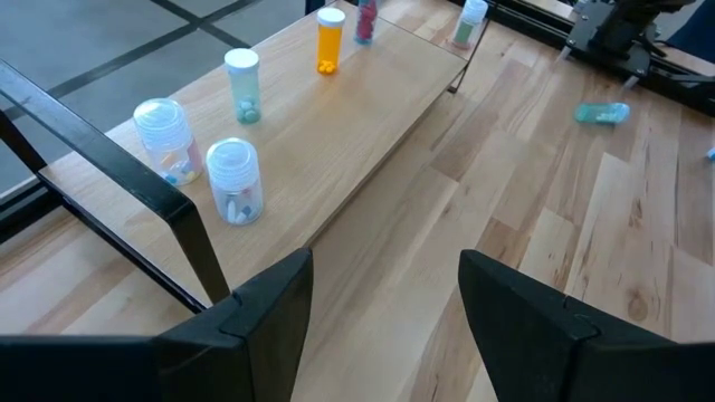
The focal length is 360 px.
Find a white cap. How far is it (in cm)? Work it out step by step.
Position in the image: (241, 57)
Edge pixels: (225, 62), (258, 58)
Size in pixels = sqrt((258 - 225)**2 + (62 - 58)**2) = 33 px
Actual size ~ 2.6 cm
Distance = focal length * actual size / size in pixels = 360 * 2.6 / 33 = 28.4 cm
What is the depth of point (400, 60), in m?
0.421
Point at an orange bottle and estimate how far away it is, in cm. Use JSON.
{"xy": [331, 17], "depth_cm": 34.5}
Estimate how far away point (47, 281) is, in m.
0.262
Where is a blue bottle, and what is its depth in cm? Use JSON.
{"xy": [601, 113], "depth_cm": 47.5}
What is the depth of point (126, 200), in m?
0.268
